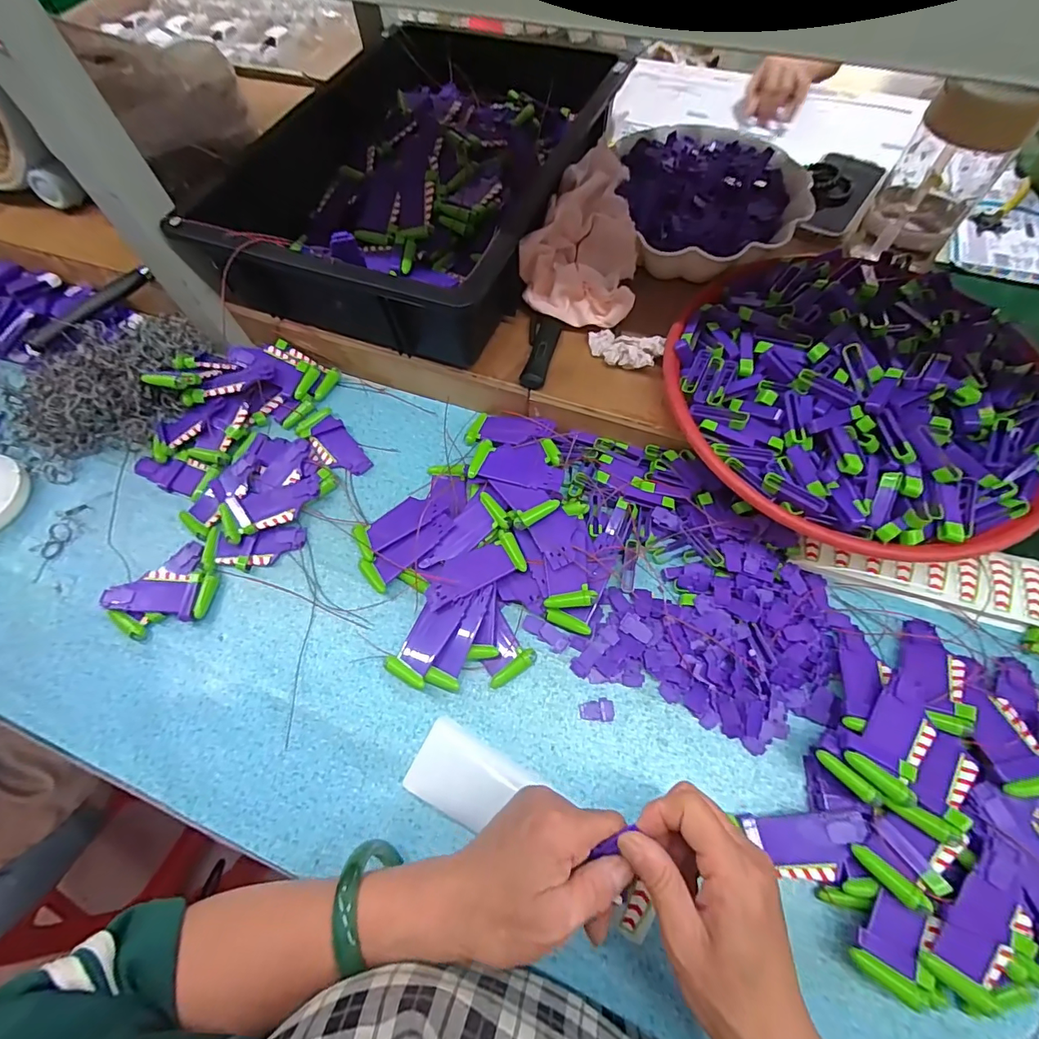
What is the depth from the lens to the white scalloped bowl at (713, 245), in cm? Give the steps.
Edges: (624, 197), (813, 197)
True size across the view ≈ 19.7 cm
Size in the image = 813 − 624 = 189 px
Focal length ≈ 470 px
Distance = focal length × true size ÷ size in the image = 470 × 19.7 ÷ 189 = 49.0 cm
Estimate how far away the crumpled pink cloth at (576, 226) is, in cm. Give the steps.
Edges: (602, 138), (602, 329)
True size across the view ≈ 18.7 cm
Size in the image = 329 − 138 = 191 px
Distance = focal length × true size ÷ size in the image = 470 × 18.7 ÷ 191 = 46.0 cm
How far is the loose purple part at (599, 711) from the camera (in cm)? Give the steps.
Edges: (578, 710), (615, 710)
True size across the view ≈ 2.9 cm
Size in the image = 615 − 578 = 37 px
Distance = focal length × true size ÷ size in the image = 470 × 2.9 ÷ 37 = 36.8 cm
